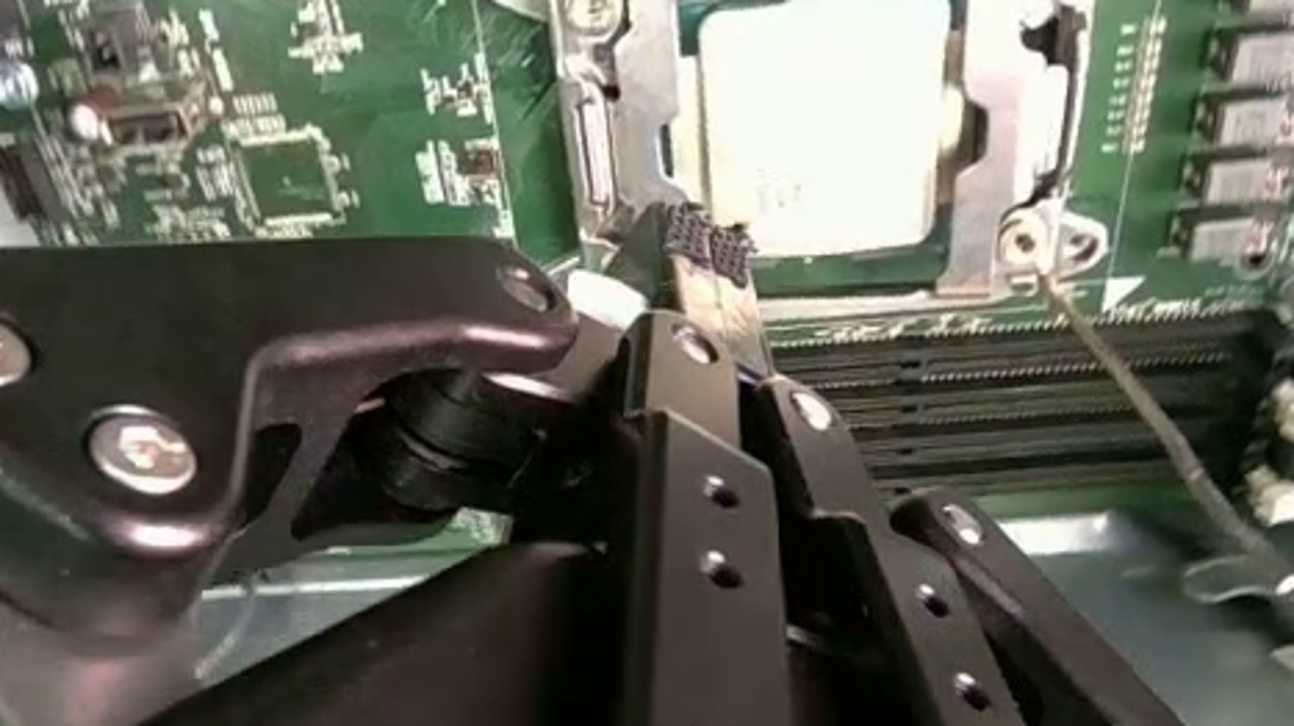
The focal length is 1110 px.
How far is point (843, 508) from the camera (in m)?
0.114
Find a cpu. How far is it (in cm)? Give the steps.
Position in the image: (824, 106)
Edge pixels: (705, 135), (957, 114)
Size in the image = √((957 − 705)² + (135 − 114)²) = 253 px
Real size ≈ 4.1 cm
Depth = focal length × real size ÷ size in the image = 1110 × 4.1 ÷ 253 = 18.0 cm
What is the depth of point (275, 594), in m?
0.250
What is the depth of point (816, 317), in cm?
21.0
